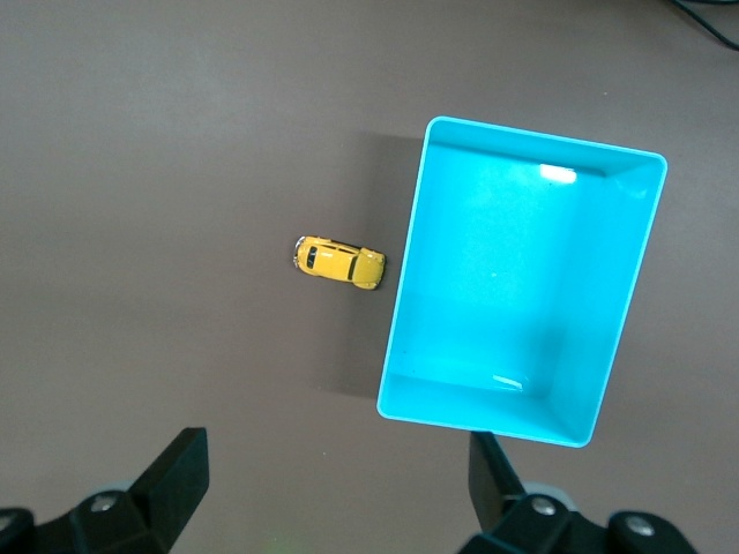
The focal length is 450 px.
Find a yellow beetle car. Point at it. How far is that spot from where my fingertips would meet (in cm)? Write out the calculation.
Where the fingertips would meet: at (342, 441), depth ≈ 16.4 cm
Yellow beetle car: at (319, 256), depth ≈ 52.6 cm
Ahead = object depth - fingertip depth = 52.6 - 16.4 = 36.2 cm
Right of the fingertips ≈ -5.1 cm
Down from the fingertips ≈ -8.6 cm
Total distance = √(ahead² + right² + down²) = √(36.2² + (-5.1)² + (-8.6)²) = 37.6 cm
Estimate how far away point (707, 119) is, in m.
0.522
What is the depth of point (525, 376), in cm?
58.3
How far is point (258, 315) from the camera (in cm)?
57.6
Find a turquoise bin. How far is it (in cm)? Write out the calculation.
Location: (529, 227)
Edges: (403, 264), (628, 304)
Apparent size = √((628 - 403)² + (304 - 264)²) = 229 px
True size ≈ 25.2 cm
Depth = focal length × true size / apparent size = 450 × 25.2 / 229 = 49.5 cm
